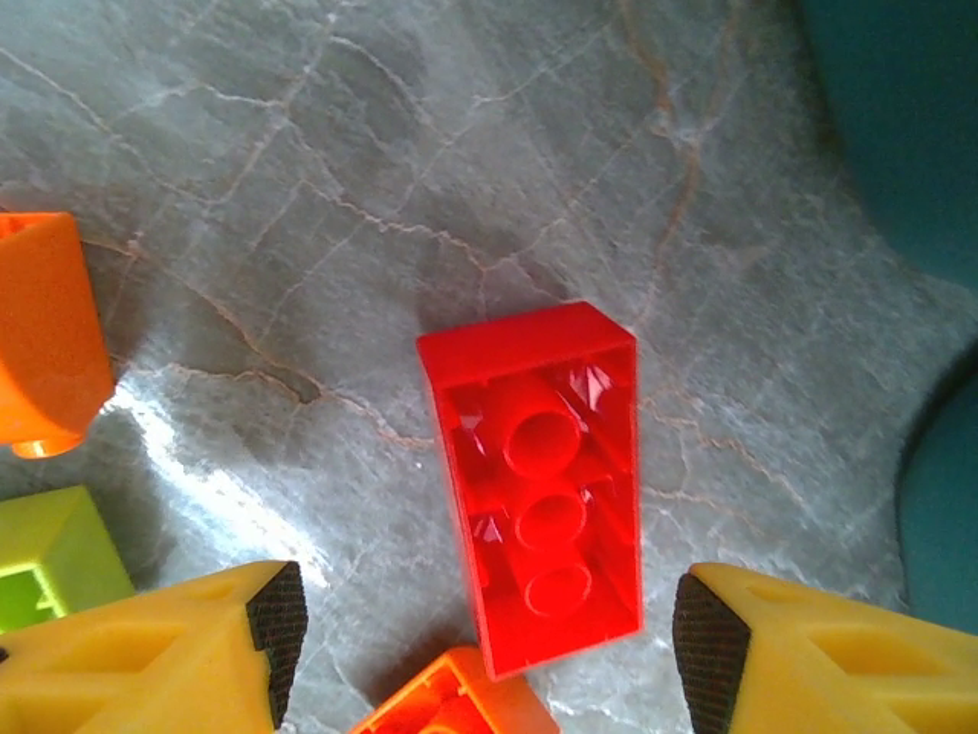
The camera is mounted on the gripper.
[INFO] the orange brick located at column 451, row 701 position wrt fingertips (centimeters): 0.8 to the left, 4.8 down, 1.5 forward
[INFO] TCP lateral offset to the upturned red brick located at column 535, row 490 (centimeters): 0.8 to the right
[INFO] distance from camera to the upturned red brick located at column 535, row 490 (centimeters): 10.0
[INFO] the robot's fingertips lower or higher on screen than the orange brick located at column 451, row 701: higher
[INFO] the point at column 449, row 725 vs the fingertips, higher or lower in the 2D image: lower
